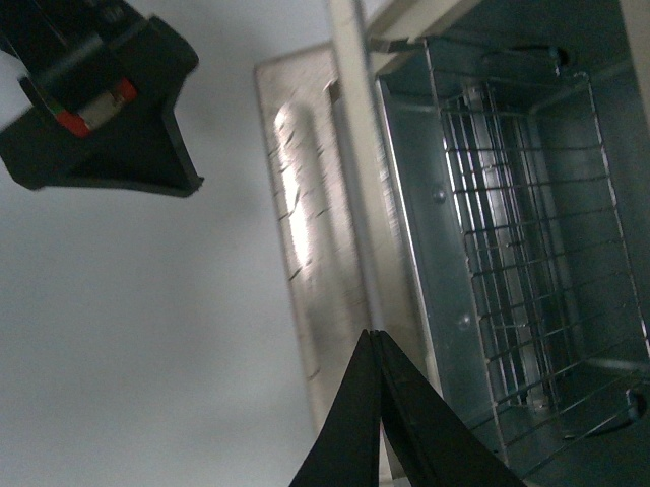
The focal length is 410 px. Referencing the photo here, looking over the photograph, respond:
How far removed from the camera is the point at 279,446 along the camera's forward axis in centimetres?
25.8

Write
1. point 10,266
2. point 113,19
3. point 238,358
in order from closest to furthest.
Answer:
point 113,19, point 10,266, point 238,358

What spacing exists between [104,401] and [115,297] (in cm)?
5.7

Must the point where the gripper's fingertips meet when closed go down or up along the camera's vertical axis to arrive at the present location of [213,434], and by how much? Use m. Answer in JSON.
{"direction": "down", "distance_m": 0.090}

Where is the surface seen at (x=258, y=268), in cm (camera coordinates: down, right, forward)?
(1.3, -4.4, 26.7)

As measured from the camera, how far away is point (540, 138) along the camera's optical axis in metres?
0.333

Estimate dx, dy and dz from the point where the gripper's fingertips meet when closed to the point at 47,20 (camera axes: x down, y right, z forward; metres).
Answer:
(-0.080, -0.079, 0.001)

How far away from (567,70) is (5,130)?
334 mm

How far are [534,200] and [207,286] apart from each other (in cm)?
26.0

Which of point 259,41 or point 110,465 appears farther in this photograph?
point 259,41

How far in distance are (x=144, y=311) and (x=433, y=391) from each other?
202 millimetres

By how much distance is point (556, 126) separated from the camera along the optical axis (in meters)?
0.323

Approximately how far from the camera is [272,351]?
264mm

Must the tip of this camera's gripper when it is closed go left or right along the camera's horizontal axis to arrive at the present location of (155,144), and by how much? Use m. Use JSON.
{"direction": "left", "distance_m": 0.068}

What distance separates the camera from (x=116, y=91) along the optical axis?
110mm

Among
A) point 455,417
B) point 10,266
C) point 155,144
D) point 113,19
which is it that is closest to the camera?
point 455,417

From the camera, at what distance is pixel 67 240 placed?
0.222 m

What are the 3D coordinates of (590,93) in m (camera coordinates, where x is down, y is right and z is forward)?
(-0.112, 0.192, 0.291)

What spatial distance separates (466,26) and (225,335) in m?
0.230

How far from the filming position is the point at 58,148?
0.378ft

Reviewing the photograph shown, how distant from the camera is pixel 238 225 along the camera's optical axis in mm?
264

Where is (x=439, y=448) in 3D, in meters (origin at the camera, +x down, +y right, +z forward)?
(0.032, 0.018, 0.063)

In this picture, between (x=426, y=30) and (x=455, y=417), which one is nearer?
(x=455, y=417)

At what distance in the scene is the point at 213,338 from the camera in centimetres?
25.0

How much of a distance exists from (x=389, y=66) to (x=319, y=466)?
0.242 meters

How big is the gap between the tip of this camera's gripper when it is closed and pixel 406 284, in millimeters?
20

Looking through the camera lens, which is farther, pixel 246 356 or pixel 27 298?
pixel 246 356
